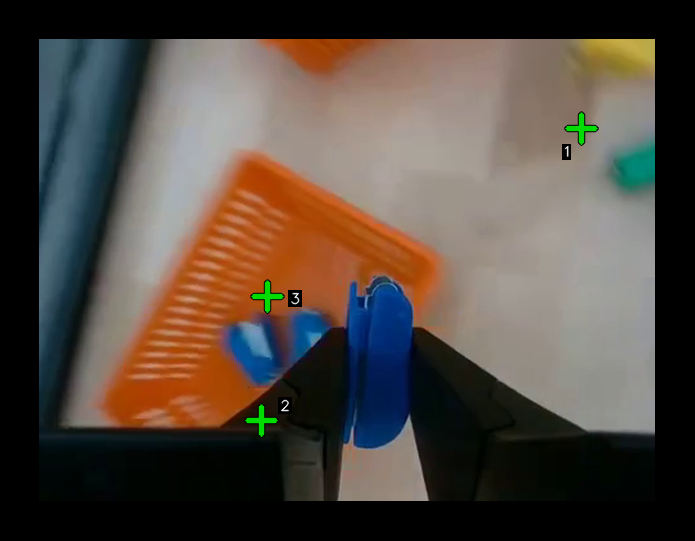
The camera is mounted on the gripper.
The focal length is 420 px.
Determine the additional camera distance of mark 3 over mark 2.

18.8 centimeters

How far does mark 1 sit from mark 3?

19.1 centimeters

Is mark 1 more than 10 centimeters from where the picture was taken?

Yes

